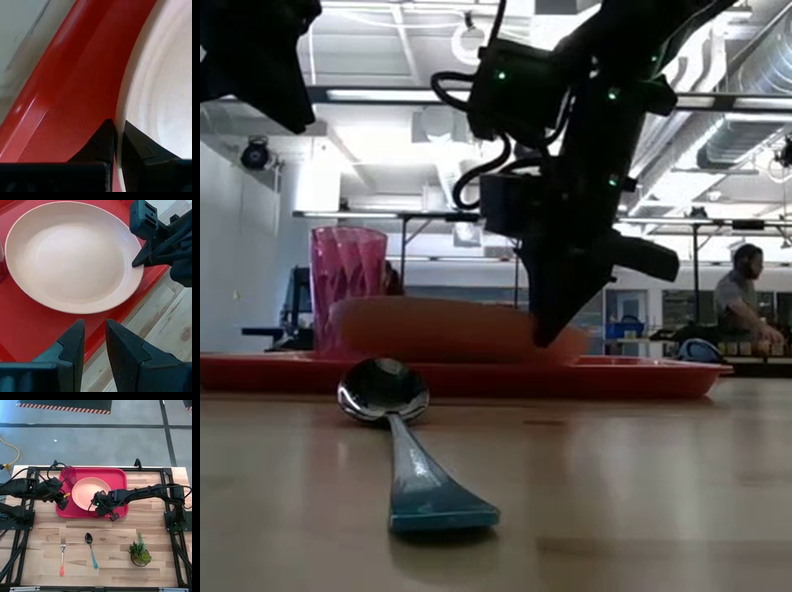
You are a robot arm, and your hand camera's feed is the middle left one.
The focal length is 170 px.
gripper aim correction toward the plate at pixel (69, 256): 35 mm left and 13 mm up
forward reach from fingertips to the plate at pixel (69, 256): 264 mm
